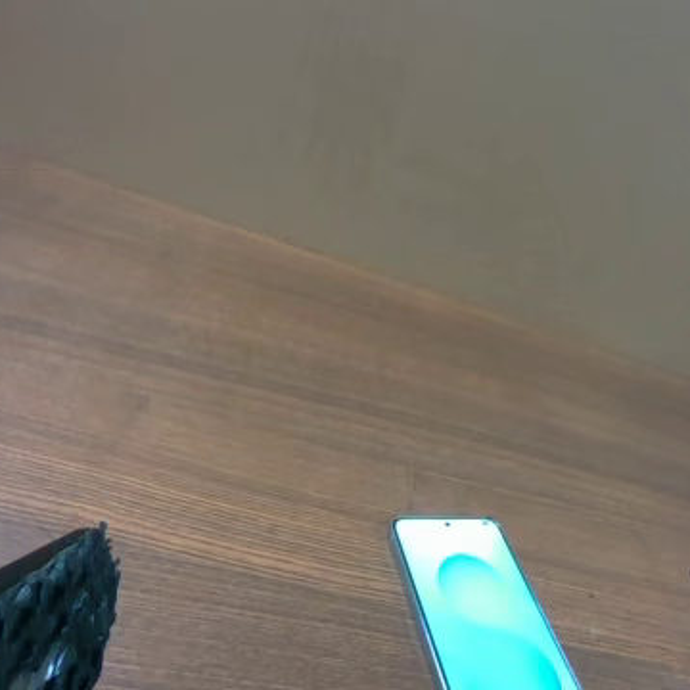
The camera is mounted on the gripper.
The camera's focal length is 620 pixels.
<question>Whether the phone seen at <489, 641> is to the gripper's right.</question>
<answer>yes</answer>
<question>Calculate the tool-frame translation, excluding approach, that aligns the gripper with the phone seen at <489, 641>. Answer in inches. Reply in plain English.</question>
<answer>In the end effector's frame, pointing the fingers straight at the phone seen at <489, 641> calls for a shift of 1.4 in to the right and 7.2 in down.</answer>
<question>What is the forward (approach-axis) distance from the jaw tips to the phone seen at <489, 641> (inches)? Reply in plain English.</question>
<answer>The remaining forward travel before the fingers are even with the phone seen at <489, 641> is 5.2 in.</answer>
